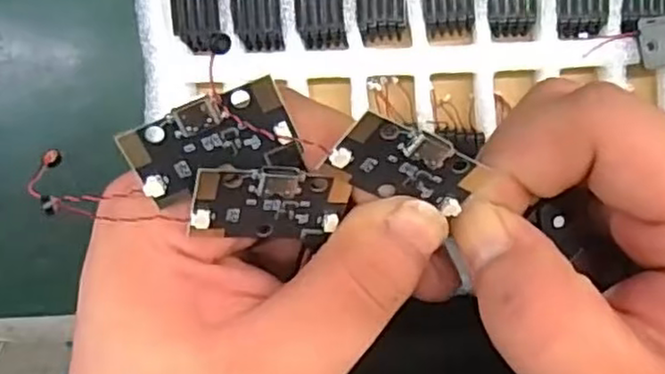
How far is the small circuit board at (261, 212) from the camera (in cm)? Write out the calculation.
Endpoints: (192, 194), (348, 211)
Actual span ≈ 3.6 cm
Span in pixels = √((348 - 192)² + (211 - 194)²) = 157 px
Focal length ≈ 680 px
Depth = focal length × actual span / span in pixels = 680 × 3.6 / 157 = 15.6 cm
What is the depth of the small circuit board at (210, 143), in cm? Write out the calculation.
Endpoints: (130, 168), (289, 118)
Actual span ≈ 3.6 cm
Span in pixels = √((289 - 130)² + (168 - 118)²) = 167 px
Depth = focal length × actual span / span in pixels = 680 × 3.6 / 167 = 14.7 cm
